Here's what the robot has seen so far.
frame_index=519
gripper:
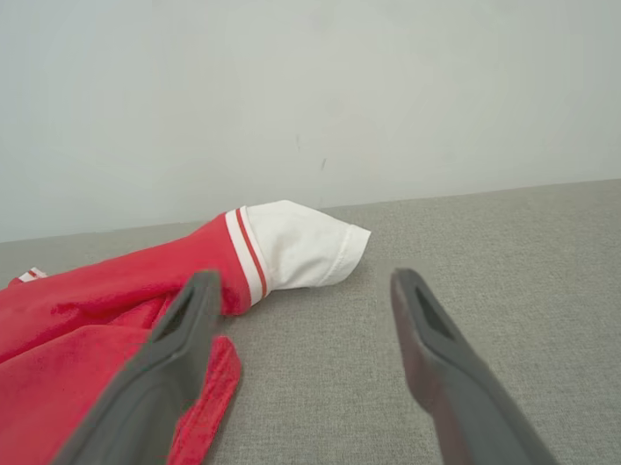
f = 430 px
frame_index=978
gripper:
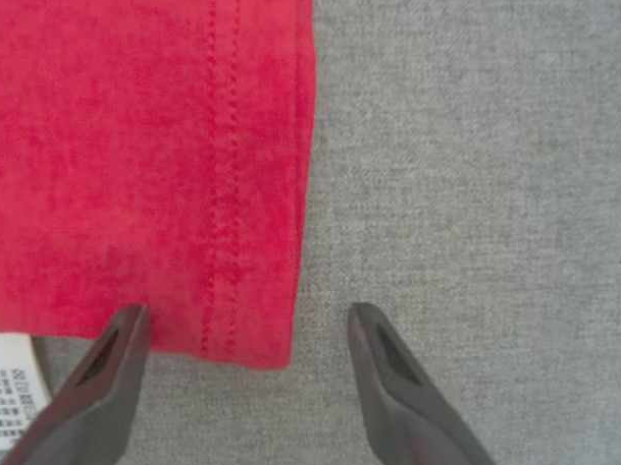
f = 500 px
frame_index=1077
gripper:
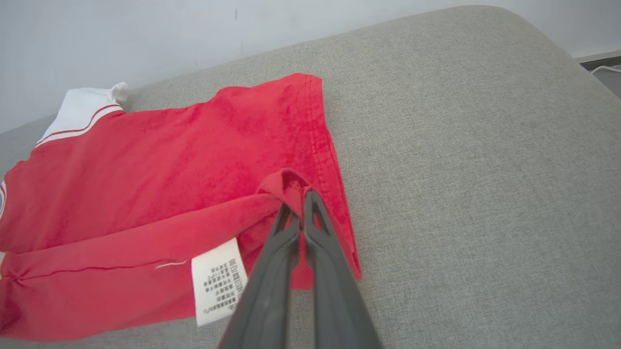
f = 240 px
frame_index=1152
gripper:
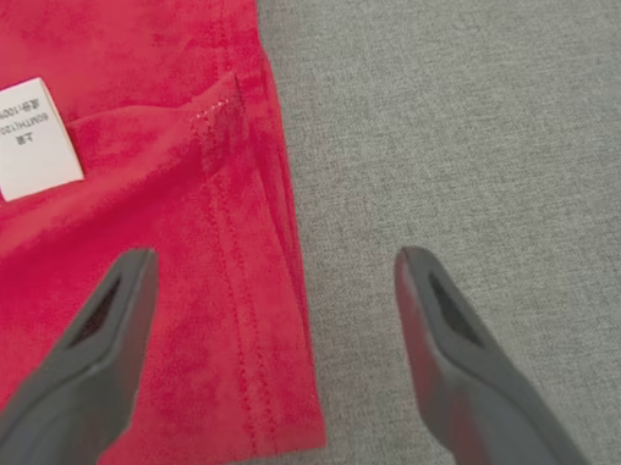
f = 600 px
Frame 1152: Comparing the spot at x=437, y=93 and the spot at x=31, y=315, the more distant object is the spot at x=437, y=93.
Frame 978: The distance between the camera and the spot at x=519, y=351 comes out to 11.8 cm.
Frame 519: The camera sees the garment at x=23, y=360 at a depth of 25.4 cm.
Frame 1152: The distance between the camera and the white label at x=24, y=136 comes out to 17.4 cm.
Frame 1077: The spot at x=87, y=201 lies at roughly 23.6 cm from the camera.
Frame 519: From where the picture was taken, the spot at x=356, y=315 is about 30.8 cm away.
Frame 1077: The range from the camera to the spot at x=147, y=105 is 32.1 cm.
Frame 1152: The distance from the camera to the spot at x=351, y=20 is 23.0 cm.
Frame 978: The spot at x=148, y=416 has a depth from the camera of 10.5 cm.
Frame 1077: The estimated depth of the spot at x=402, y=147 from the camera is 21.8 cm.
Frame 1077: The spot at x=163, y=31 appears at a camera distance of 43.0 cm.
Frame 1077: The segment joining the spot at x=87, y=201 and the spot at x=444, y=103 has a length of 37.6 cm.
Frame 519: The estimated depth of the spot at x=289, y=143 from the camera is 61.6 cm.
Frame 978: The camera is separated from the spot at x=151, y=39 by 10.1 cm.
